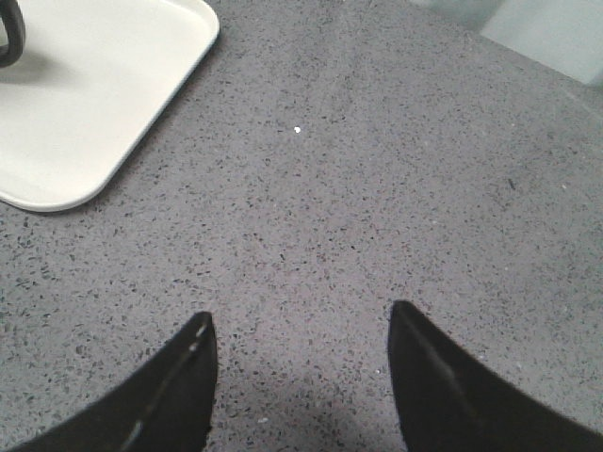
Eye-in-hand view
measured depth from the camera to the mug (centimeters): 25.9
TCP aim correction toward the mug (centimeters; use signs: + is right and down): -16.2, -8.4
